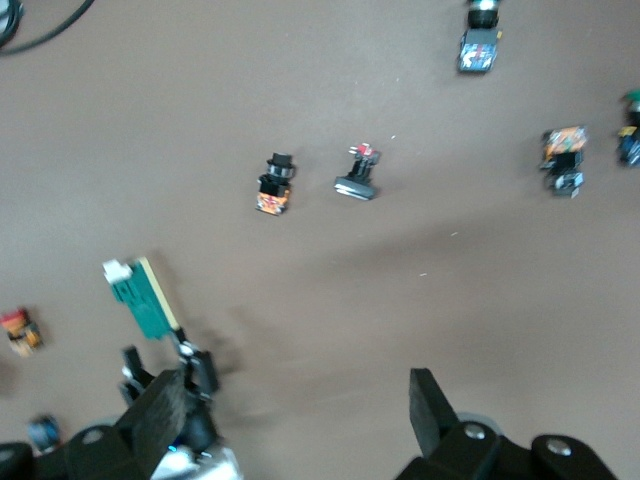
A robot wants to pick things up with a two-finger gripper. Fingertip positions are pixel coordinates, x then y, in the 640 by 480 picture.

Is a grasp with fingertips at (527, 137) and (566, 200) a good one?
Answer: No

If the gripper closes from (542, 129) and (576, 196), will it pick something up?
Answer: Yes

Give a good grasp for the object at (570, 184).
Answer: [[525, 167], [595, 159]]

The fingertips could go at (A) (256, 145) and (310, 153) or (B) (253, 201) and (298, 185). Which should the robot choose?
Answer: B

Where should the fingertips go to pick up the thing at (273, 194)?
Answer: [[256, 177], [298, 188]]

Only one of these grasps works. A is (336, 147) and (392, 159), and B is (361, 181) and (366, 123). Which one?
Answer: A

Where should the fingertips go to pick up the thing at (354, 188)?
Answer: [[326, 169], [388, 192]]

